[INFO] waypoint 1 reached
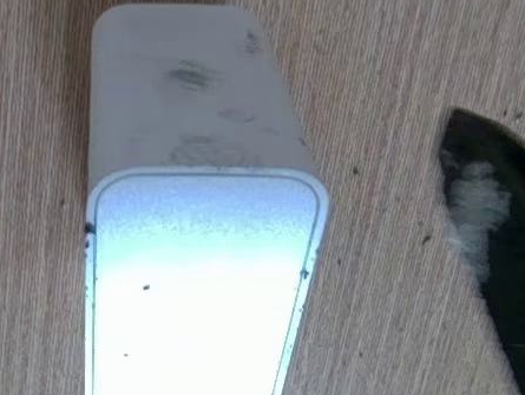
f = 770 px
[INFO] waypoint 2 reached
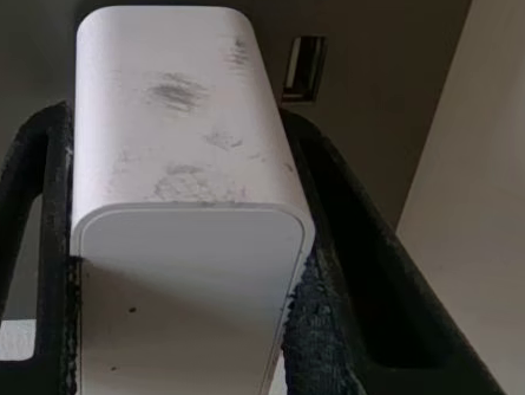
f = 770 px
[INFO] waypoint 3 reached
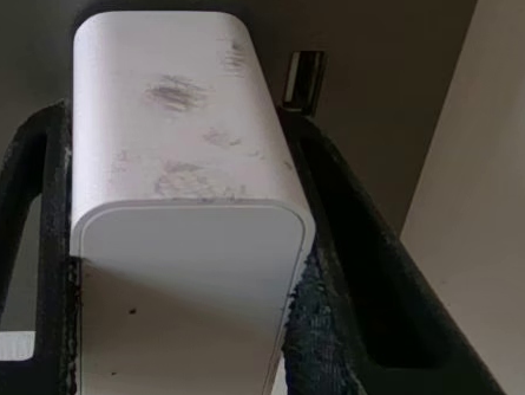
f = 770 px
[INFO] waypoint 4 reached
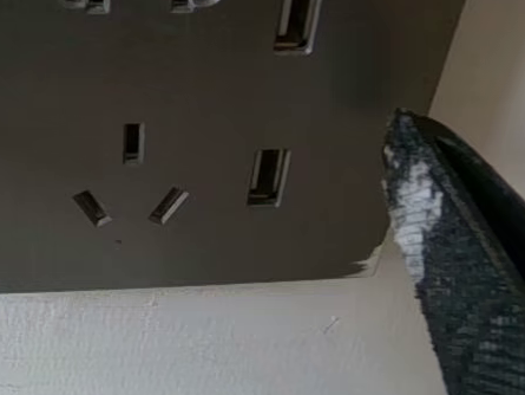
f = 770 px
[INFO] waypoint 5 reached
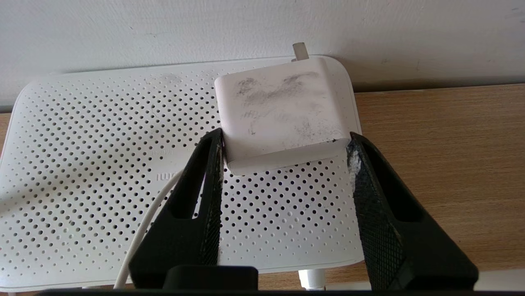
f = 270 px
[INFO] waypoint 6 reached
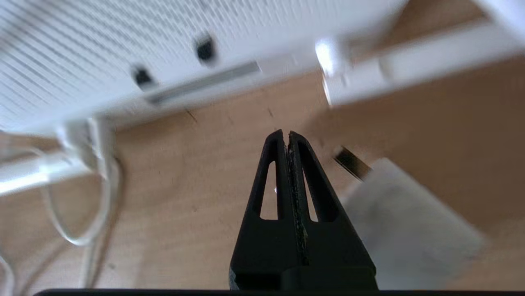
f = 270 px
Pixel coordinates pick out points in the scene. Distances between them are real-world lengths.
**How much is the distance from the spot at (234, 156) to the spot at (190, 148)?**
31 mm

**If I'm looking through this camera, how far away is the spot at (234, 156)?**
166 mm

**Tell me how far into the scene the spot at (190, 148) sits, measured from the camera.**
173 mm

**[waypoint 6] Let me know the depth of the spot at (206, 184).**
169 mm

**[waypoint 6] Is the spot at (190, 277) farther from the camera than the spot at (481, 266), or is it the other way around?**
the spot at (190, 277)

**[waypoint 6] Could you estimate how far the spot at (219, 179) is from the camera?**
168 mm

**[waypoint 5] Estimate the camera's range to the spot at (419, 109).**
227 mm

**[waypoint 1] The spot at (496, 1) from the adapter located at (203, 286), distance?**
100 mm

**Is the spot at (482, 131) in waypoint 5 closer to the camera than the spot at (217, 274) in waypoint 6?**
no

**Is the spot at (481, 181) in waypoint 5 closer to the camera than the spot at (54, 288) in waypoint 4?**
no

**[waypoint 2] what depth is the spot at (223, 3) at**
126 mm

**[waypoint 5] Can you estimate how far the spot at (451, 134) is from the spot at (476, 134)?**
22 mm

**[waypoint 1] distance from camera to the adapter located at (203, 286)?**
105 mm

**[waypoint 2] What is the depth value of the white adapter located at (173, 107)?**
106 mm

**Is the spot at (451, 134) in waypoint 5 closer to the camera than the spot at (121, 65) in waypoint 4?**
no

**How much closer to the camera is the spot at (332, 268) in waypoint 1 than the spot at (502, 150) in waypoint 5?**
30 mm

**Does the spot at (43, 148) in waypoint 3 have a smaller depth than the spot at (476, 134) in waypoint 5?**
yes

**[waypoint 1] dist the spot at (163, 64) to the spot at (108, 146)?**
20 mm

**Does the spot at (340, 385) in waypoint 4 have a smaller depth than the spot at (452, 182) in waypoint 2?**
no

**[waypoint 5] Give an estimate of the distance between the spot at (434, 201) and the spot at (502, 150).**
76 mm

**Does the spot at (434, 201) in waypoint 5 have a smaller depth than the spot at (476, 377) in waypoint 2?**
no

